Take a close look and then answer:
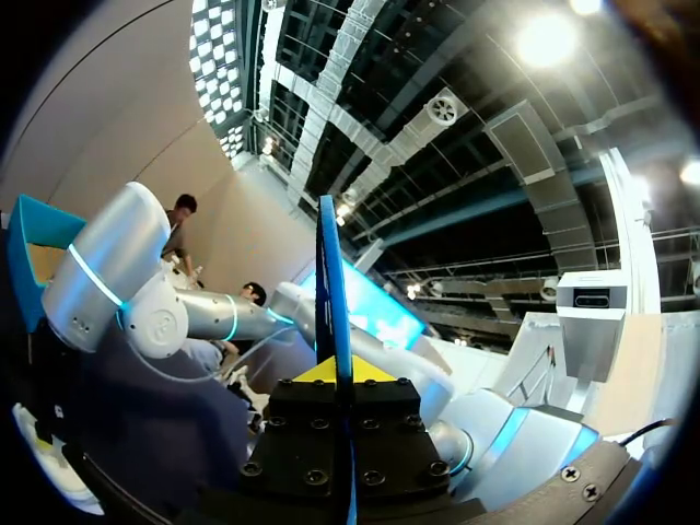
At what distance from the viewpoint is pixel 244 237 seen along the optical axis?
6.974 feet

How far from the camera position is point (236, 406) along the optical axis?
743 millimetres

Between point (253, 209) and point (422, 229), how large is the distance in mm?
4525

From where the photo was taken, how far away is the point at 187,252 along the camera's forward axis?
193.6 centimetres

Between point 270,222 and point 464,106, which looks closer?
point 270,222

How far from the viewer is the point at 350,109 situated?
14.023 ft

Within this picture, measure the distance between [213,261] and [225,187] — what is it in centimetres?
86.5

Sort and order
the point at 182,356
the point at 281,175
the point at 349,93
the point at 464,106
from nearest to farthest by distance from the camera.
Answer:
the point at 182,356, the point at 464,106, the point at 349,93, the point at 281,175

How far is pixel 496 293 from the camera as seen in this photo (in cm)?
560.1

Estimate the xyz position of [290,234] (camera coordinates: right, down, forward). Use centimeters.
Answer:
(-57.0, -33.1, 224.0)

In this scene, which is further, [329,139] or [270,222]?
[329,139]

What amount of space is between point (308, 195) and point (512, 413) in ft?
25.54

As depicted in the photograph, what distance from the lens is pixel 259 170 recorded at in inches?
290.17

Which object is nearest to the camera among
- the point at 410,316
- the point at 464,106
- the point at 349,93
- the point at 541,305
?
the point at 410,316

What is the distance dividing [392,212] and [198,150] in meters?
5.43

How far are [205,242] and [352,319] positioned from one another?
5.392ft

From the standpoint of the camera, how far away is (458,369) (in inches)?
97.71

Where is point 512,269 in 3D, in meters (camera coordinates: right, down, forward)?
(4.211, 0.043, 4.841)

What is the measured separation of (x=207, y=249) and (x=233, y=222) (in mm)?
391

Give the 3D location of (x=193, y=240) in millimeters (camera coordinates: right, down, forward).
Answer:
(-1590, -286, 1986)

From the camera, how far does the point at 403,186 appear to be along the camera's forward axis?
5.45m

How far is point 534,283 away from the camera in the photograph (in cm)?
440.2

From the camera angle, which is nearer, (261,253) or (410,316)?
(410,316)
